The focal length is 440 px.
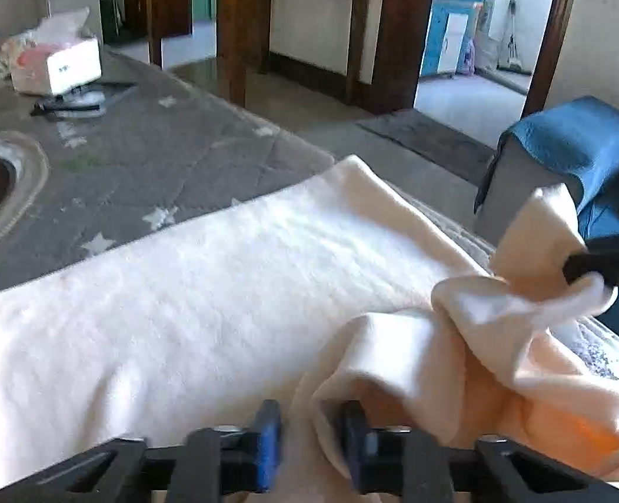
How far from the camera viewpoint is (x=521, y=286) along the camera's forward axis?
0.222 m

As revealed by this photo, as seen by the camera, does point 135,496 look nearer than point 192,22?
Yes

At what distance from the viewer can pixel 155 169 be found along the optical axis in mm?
354

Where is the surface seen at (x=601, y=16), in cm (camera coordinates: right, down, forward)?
(102.7, -88.6, 114.0)

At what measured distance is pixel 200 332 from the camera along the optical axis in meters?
0.218

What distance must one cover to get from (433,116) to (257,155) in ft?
7.487

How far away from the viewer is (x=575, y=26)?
1239mm

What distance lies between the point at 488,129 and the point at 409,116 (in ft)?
1.629

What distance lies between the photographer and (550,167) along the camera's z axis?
2.631 ft

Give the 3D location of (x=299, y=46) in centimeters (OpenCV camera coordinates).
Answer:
(-5.7, -119.9, 235.8)

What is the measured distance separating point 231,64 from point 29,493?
5.877 feet

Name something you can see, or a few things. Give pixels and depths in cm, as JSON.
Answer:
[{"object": "grey starred table", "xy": [167, 150], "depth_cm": 38.4}, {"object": "cream cloth", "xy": [190, 303], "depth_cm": 23.3}, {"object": "blue sofa", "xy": [573, 150], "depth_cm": 83.2}]

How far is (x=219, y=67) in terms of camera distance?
2.835 m

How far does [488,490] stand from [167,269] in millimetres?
219

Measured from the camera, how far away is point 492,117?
100.97 inches

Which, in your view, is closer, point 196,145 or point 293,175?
point 293,175

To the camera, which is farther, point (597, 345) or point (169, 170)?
point (169, 170)

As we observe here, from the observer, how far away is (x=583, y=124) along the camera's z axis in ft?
3.264
